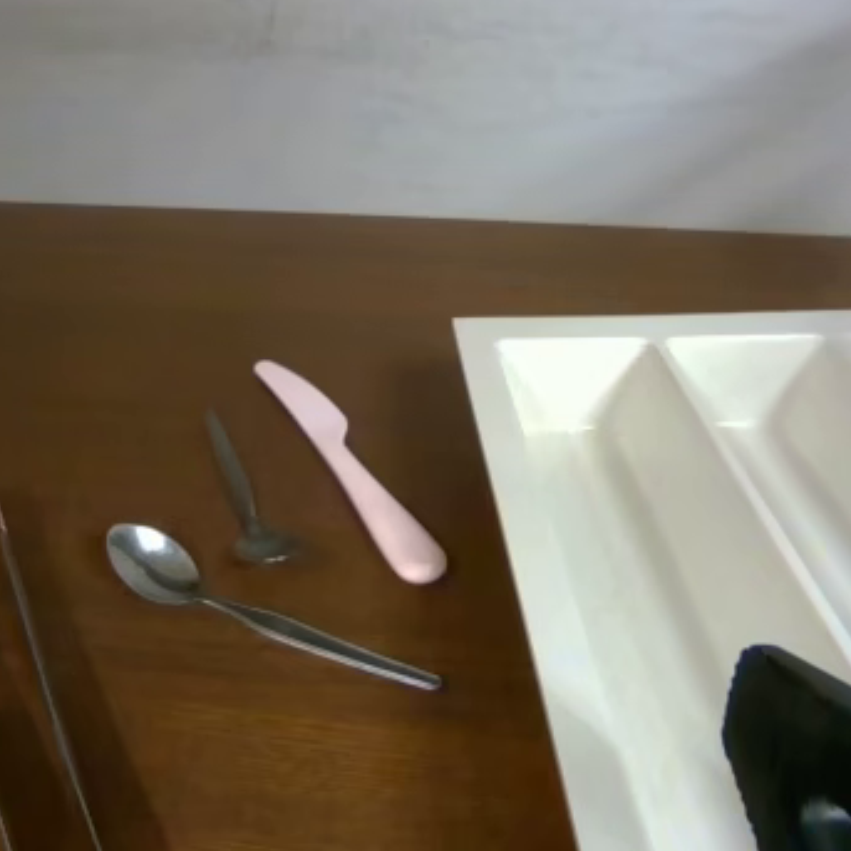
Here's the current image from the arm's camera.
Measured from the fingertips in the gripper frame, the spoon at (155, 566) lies 8 centimeters left, 13 centimeters down and 19 centimeters forward.
